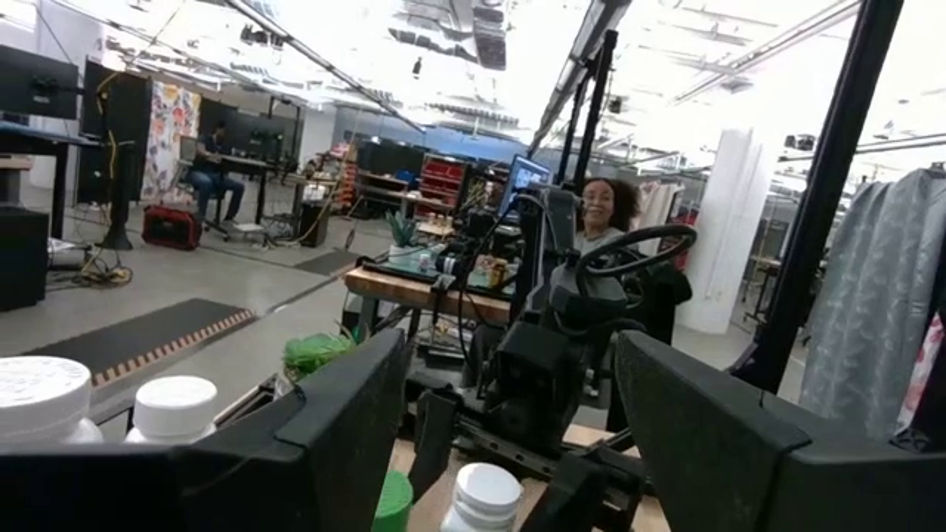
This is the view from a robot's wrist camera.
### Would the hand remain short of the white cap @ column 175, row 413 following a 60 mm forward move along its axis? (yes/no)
Yes

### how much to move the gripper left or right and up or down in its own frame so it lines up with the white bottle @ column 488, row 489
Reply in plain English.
In gripper coordinates, pointing the fingers straight at the white bottle @ column 488, row 489 calls for a shift of 0.003 m left and 0.168 m down.

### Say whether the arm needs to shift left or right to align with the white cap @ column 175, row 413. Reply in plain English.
To center on the white cap @ column 175, row 413, the arm must translate left.

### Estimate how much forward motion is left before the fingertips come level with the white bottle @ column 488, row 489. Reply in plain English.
In the gripper's forward direction, the gap from the tips to the white bottle @ column 488, row 489 measures 0.129 m.

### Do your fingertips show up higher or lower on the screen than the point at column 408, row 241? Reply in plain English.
The fingertips are lower in the photo.

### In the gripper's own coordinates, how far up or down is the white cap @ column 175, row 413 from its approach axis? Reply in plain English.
The gripper's vertical error to the white cap @ column 175, row 413, expressed in its own frame, is 0.118 m down.

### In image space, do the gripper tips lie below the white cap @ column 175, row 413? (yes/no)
No.

